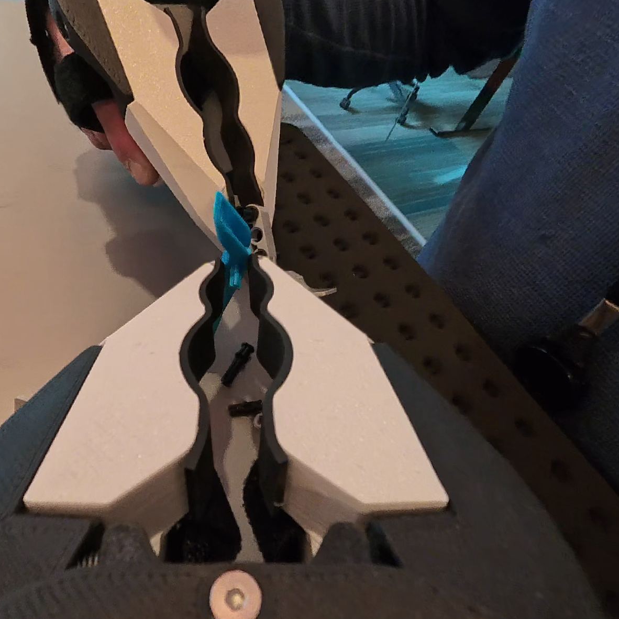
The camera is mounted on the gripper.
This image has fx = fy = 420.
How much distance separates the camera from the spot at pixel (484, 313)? The depth is 10 inches.
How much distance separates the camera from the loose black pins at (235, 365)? The depth is 8 inches.
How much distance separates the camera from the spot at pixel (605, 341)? The depth is 8 inches.
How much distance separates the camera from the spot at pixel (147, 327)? The depth is 4 inches.
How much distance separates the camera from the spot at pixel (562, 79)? The depth is 8 inches.
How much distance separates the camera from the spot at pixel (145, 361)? The depth is 3 inches.
